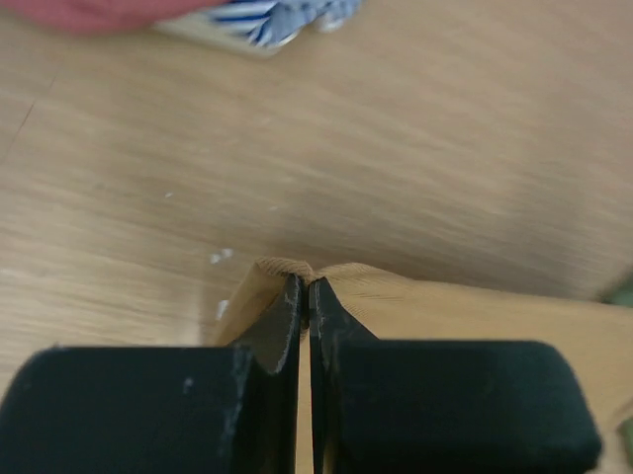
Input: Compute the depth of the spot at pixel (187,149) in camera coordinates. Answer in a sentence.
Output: The picture puts the spot at pixel (187,149) at a depth of 11.6 inches.
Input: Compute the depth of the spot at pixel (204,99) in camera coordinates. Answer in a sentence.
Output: The picture puts the spot at pixel (204,99) at a depth of 11.7 inches.
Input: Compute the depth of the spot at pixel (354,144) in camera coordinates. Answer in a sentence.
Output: The picture puts the spot at pixel (354,144) at a depth of 13.3 inches.
